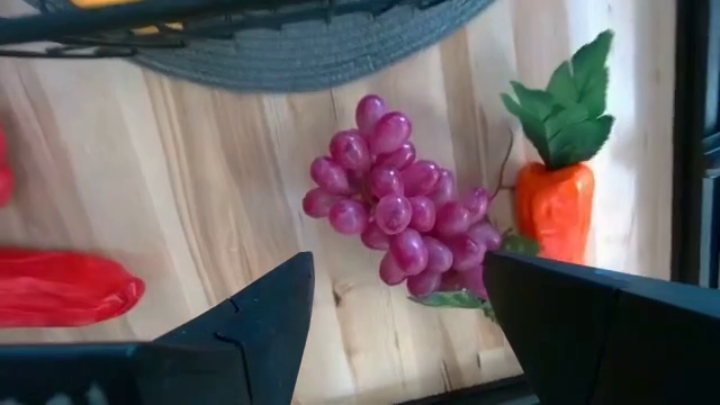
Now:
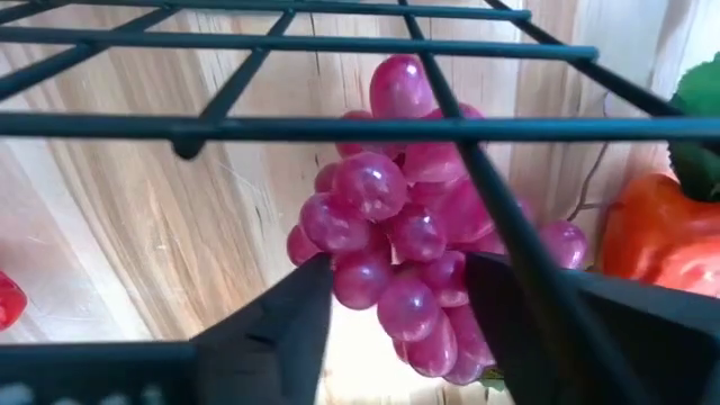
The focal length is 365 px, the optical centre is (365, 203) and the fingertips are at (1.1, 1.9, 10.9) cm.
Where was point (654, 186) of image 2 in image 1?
[531, 165]
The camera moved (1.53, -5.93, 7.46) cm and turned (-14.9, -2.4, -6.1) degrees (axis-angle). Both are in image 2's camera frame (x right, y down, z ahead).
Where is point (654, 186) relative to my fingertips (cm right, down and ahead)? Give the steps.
In image 1: (531, 165)
Lens distortion: small
Without the rotation = (531, 165) rotated by (14.9, 2.4, 6.1) degrees = (569, 83)
Parallax in y = 83 − 186 = -103 px
Pixels from centre = 83 − 203 = -120 px
Depth = (focal length × move down − pixels from centre × move ahead) / parallax = (365 × (-5.93) − (-120) × 7.46) / (-103) = (-2164.45 − (-895.2)) / (-103) = -1269.25 / (-103) = 12.3 cm
Right of the camera = (x − centre x) × depth / focal length = (654 − 365) × 12.3 / 365 = 9.7 cm
Down from the camera = (y − centre y) × depth / focal length = (186 − 203) × 12.3 / 365 = -0.6 cm
Offset = (right, down, depth) − fingertips = (9.7, -0.6, 12.3) − (1.1, 1.9, 10.9) = (8.6, -2.5, 1.4) cm
If I closed now, would that point be between the fingertips? no
